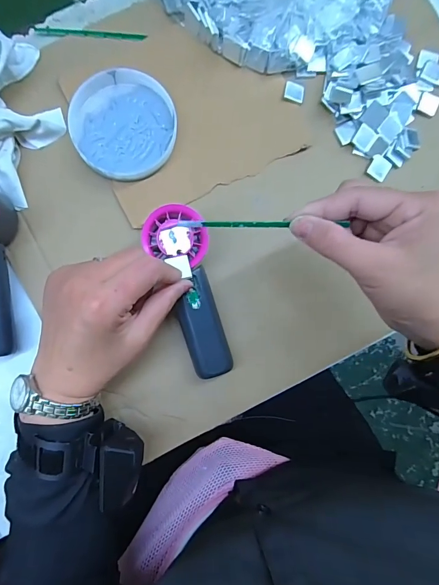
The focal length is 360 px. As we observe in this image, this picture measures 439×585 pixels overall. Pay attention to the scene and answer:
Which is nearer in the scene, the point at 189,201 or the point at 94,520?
the point at 94,520

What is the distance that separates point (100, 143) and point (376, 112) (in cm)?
27.1

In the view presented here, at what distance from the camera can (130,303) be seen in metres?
0.242

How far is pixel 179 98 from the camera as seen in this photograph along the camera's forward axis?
37.7 cm

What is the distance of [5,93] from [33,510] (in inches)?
15.16

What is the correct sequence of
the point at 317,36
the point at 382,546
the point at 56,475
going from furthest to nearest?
the point at 317,36
the point at 56,475
the point at 382,546

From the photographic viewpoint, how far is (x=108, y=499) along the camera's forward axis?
0.908 ft

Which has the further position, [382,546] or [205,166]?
[205,166]

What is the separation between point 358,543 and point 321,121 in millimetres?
373

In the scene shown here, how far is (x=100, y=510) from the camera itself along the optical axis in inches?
10.88

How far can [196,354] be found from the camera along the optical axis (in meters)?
0.325

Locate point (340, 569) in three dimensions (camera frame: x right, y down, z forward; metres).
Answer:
(0.069, 0.159, 0.194)

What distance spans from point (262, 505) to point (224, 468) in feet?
0.467

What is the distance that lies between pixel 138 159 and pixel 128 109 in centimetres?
5.2

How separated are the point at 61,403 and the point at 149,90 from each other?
0.308 meters

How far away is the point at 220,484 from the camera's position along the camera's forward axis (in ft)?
1.245

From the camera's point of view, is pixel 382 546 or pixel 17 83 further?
pixel 17 83

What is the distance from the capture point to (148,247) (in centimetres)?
31.0

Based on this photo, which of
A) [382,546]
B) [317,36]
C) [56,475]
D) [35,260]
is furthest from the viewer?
[317,36]

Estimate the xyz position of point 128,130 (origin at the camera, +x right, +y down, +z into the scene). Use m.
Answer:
(-0.092, -0.158, 0.370)

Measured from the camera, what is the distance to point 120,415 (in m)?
0.332

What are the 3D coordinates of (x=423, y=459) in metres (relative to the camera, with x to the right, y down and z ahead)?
(0.602, 0.501, 1.066)

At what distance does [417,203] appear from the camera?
248mm
